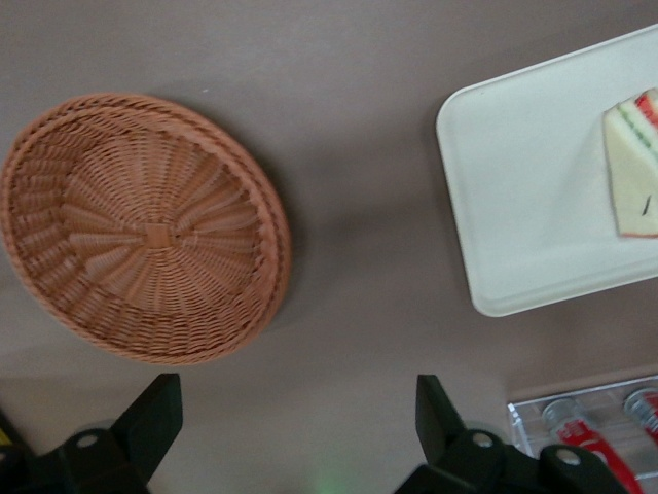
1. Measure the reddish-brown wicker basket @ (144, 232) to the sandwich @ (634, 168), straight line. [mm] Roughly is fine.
525 millimetres
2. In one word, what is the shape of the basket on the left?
Round
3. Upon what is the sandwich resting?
The sandwich is resting on a white tray.
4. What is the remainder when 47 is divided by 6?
The remainder is 5.
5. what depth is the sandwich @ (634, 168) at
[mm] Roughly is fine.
411 millimetres
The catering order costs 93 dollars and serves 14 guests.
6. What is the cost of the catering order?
The catering order costs 93 dollars.
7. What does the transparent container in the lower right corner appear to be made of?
It appears to be made of clear plastic.
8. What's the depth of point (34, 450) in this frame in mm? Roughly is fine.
596 millimetres
